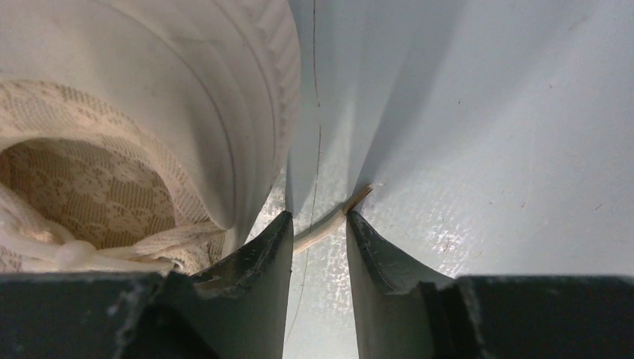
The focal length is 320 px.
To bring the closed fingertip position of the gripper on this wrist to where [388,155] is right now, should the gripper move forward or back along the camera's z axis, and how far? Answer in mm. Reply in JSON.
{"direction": "back", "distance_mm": 22}

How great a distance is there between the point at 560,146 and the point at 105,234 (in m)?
0.160

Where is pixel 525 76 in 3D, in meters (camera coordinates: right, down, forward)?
(0.067, -0.034, 0.104)

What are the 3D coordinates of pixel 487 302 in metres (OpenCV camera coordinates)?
(0.017, 0.012, 0.032)

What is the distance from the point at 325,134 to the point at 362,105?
0.018 meters

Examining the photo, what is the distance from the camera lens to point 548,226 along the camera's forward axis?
0.144 metres

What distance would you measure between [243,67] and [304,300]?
6.37 inches

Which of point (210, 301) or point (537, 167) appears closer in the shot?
point (210, 301)

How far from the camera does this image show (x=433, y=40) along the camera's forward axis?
0.099 m

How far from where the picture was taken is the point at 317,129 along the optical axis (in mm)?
122

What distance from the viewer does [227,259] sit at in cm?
9.3

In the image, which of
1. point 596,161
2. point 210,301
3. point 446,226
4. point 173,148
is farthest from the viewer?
point 446,226

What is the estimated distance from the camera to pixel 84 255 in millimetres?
88

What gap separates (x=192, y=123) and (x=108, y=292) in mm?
41

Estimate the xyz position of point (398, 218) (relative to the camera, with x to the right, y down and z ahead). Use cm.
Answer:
(3.6, 1.8, 14.8)

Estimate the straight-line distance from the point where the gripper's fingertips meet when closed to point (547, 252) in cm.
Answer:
11.3

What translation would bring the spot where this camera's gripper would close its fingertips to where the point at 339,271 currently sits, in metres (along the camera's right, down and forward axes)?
(0.012, 0.032, 0.027)

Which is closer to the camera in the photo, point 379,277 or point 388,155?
point 379,277

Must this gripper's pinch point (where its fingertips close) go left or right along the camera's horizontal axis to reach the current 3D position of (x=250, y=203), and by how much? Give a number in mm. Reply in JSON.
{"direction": "left", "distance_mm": 19}

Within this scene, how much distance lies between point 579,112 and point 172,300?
135 mm

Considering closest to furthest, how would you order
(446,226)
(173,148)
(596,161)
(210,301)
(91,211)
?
(210,301), (173,148), (91,211), (596,161), (446,226)

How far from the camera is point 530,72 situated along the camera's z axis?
0.103 metres

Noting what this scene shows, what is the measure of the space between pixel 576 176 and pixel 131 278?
153 millimetres

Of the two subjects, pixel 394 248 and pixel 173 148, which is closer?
pixel 173 148

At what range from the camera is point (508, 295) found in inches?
1.29

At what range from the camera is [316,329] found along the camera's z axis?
0.220m

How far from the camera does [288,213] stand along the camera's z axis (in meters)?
0.140
